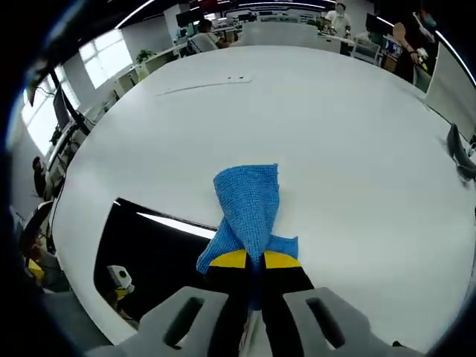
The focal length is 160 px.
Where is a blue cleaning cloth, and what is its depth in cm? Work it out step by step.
Location: (247, 189)
Edges: (240, 165), (246, 252)
Size in the image = √((246 - 240)² + (252 - 165)²) = 87 px
Actual size ≈ 6.4 cm
Distance from the camera = focal length × actual size / size in the image = 160 × 6.4 / 87 = 11.8 cm
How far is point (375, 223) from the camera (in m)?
0.125
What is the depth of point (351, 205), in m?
0.141
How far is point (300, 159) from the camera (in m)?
0.179
